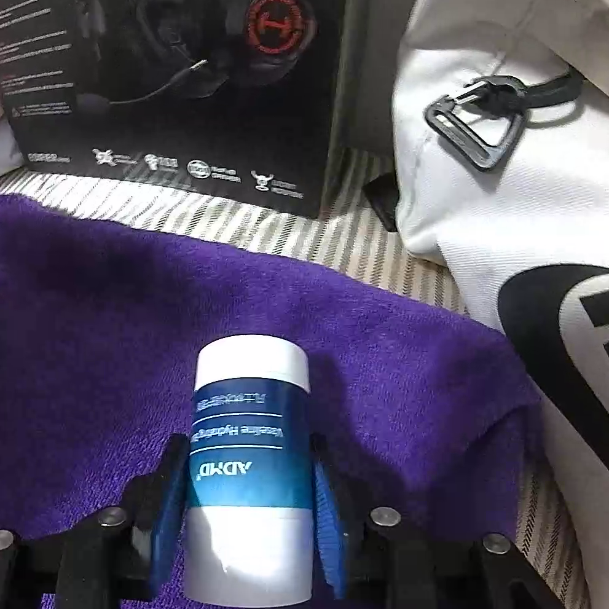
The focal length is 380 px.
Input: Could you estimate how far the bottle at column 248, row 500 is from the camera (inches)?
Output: Around 3.3 inches
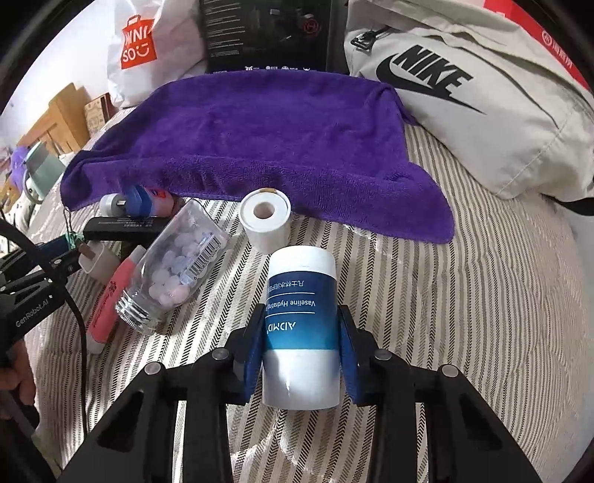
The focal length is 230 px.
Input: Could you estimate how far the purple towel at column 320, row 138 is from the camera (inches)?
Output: Around 7.7 inches
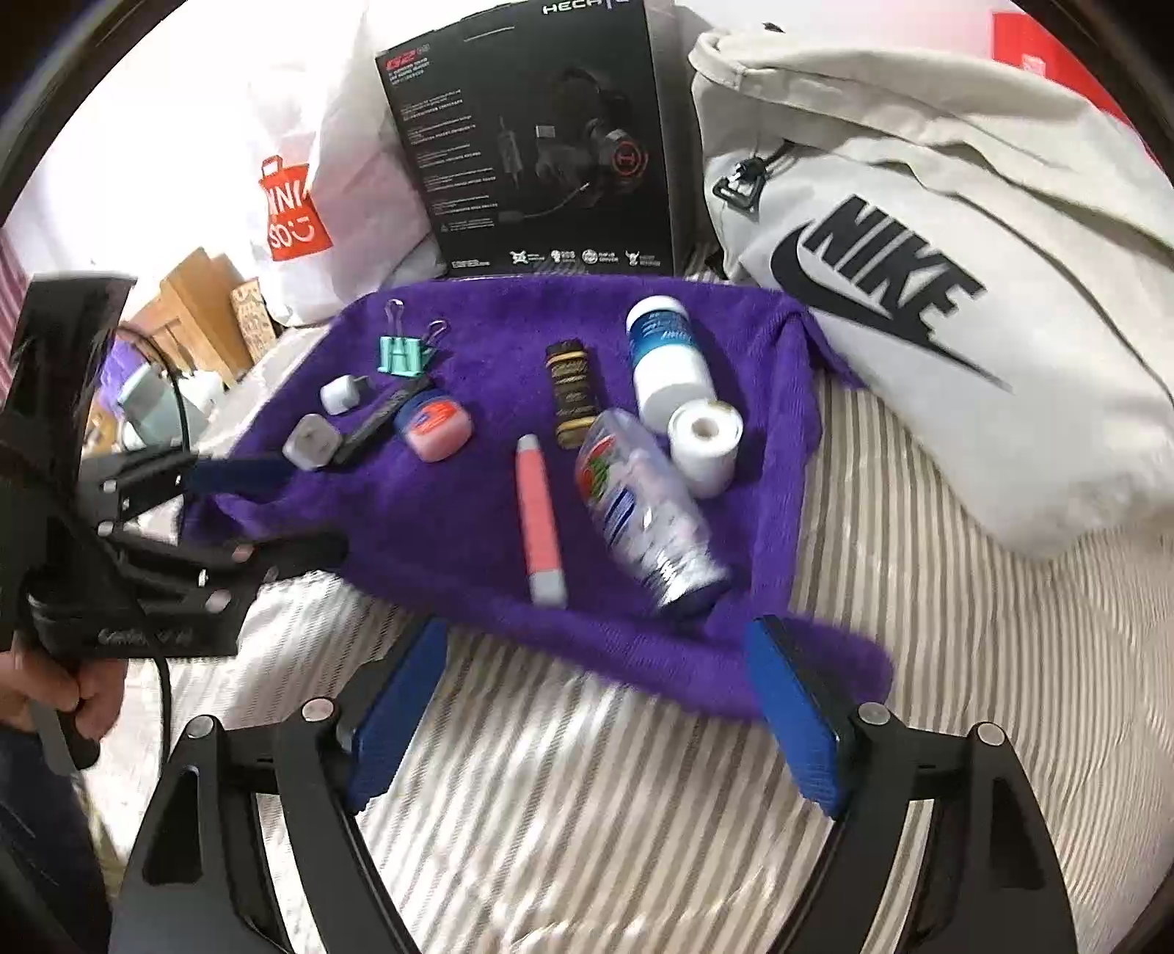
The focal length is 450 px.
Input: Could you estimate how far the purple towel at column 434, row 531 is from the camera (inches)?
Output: Around 8.1 inches
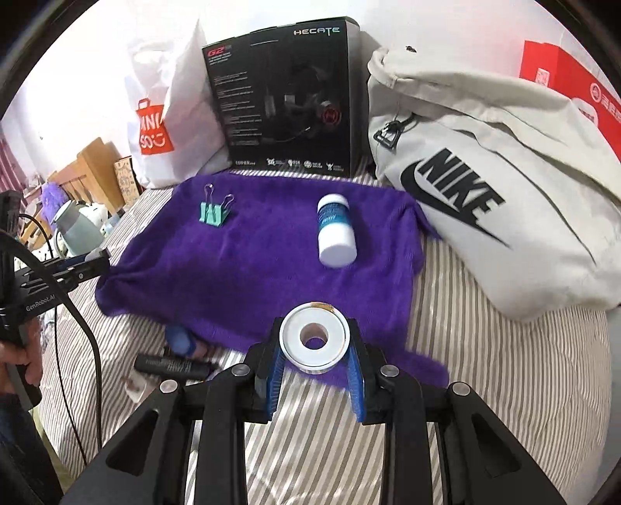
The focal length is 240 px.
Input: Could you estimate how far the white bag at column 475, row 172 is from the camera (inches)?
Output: Around 6.5 inches
